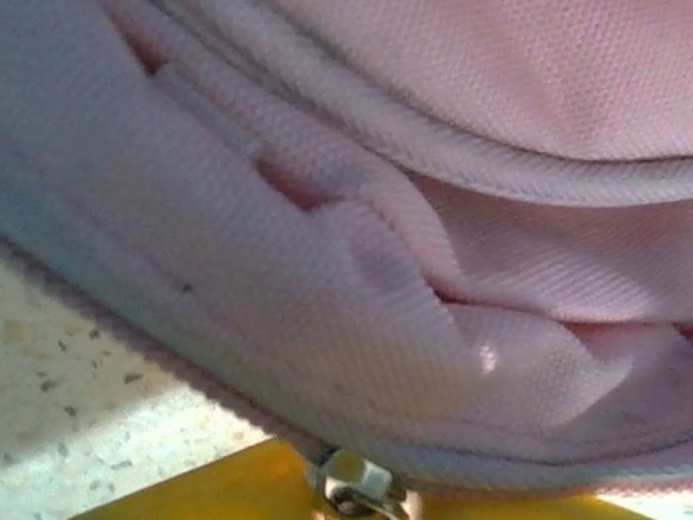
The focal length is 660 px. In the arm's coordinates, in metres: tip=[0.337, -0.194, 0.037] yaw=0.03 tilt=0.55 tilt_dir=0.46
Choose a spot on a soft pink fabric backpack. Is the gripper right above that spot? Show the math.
Soft pink fabric backpack: at (477, 140)
Spot straight below the gripper: (367, 470)
Gap right in the picture ≈ 0.008 m
Gap up in the picture ≈ 0.048 m
Picture right, in the arm's axes = (cos(yaw), sin(yaw)) = (cos(0.03), sin(0.03)) = (1.000, 0.030)
Picture up, in the arm's axes = (-sin(yaw), cos(yaw)) = (-0.030, 1.000)
Move = gap right × picture right + gap up × picture up = 0.008 × (1.000, 0.030) + 0.048 × (-0.030, 1.000) = (0.007, 0.048) m
Goal = tip + move = (0.337, -0.194) + (0.007, 0.048) = (0.344, -0.146) m
Length of the move = √(0.007² + 0.048²) = 0.049 m
Lined up (within 0.02 m)? 0.049 ≥ 0.02, so no
